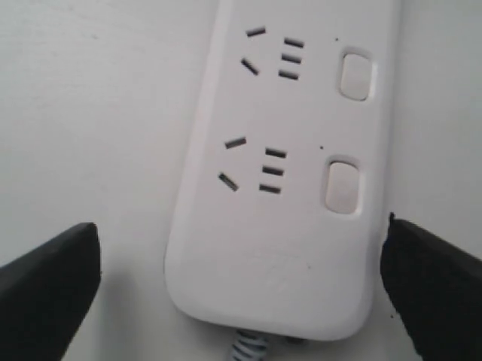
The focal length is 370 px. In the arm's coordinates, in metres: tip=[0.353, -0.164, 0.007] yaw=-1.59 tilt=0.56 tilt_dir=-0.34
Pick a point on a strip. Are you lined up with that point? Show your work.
Strip: at (286, 195)
Going straight down, the gripper lands at: (244, 262)
Offset right in the image ≈ 0.015 m
Offset up in the image ≈ 0.022 m
Image right, in the arm's axes = (cos(yaw), sin(yaw)) = (cos(-1.59), sin(-1.59)) = (-0.019, -1.000)
Image up, in the arm's axes = (-sin(yaw), cos(yaw)) = (1.000, -0.019)
Move = offset right × image right + offset up × image up = 0.015 × (-0.019, -1.000) + 0.022 × (1.000, -0.019) = (0.022, -0.015) m
Goal = tip + move = (0.353, -0.164) + (0.022, -0.015) = (0.375, -0.179) m
Length of the move = √(0.022² + (-0.015)²) = 0.027 m
Lined up (within 0.02 m)? 0.027 ≥ 0.02, so no
